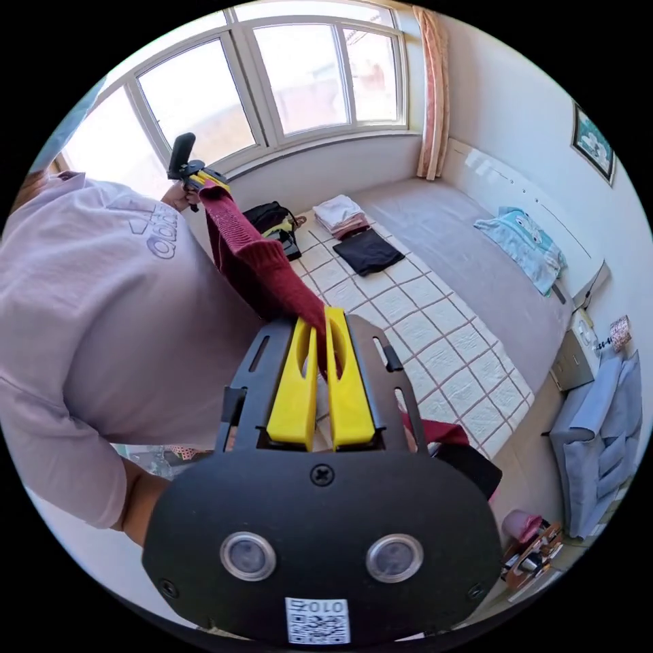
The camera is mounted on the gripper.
> So how far away from us is pixel (x=381, y=317) in this picture?
~0.890 m
> In three-dimensional space, how far apart are pixel (x=460, y=314) and pixel (x=473, y=272)?
~0.379 m
> need distance pixel (x=448, y=309) to pixel (x=462, y=352)
~0.229 m
> Between pixel (x=473, y=272) and pixel (x=447, y=369), what's closest to the camera?
Pixel (x=447, y=369)
> Distance from camera: which is greater, pixel (x=448, y=309) or pixel (x=326, y=188)?
Pixel (x=326, y=188)
